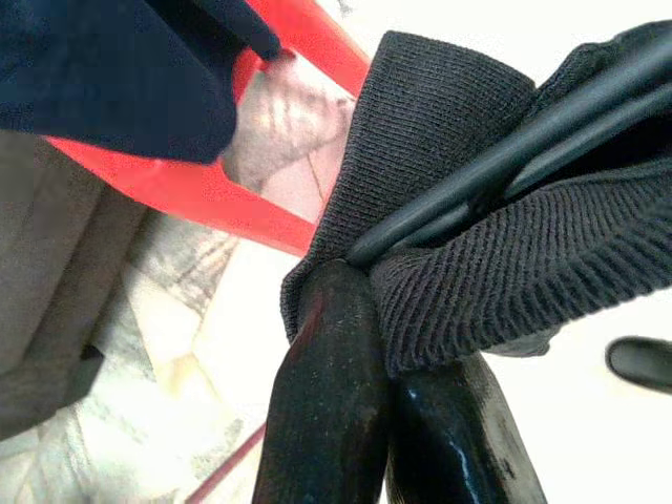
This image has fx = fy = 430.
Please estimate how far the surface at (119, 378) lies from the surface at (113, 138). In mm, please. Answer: 786
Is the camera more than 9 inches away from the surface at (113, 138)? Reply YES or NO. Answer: YES.
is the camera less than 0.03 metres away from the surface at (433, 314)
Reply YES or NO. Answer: NO.
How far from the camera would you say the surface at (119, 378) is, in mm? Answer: 908
